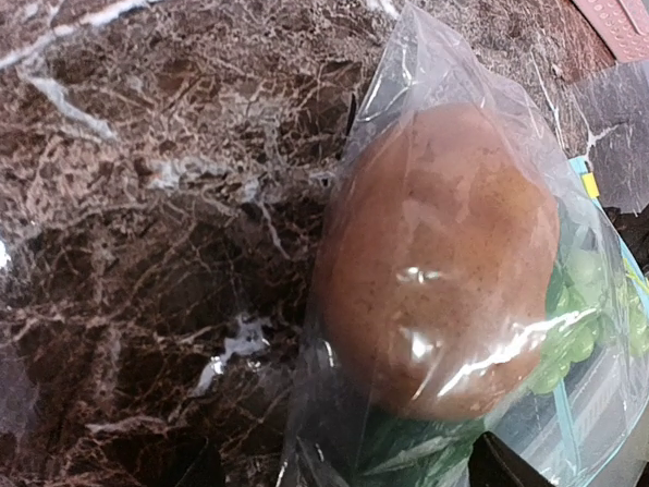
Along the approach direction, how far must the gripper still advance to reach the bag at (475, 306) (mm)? 7 mm forward.
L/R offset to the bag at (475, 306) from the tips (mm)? 28 mm right, more or less.
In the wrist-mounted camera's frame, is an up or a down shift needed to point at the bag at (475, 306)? Camera frame says up.
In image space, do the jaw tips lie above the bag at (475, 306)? No.
